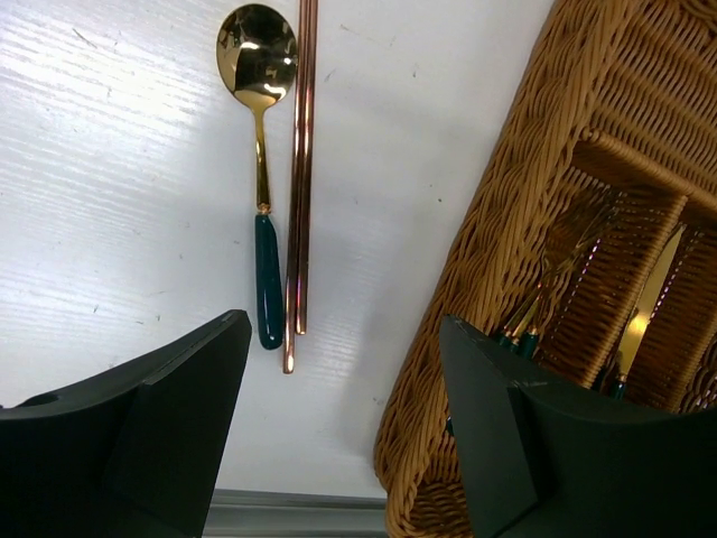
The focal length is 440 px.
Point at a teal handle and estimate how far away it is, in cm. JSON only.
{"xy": [270, 296], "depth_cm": 25.4}
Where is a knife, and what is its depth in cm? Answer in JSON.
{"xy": [651, 296], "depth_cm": 32.6}
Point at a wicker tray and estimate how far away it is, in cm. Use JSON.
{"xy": [611, 118], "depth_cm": 28.9}
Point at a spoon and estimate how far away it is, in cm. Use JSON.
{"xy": [254, 39], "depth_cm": 19.6}
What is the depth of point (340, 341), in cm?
28.6
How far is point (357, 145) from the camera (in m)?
0.251
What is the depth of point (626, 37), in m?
0.269
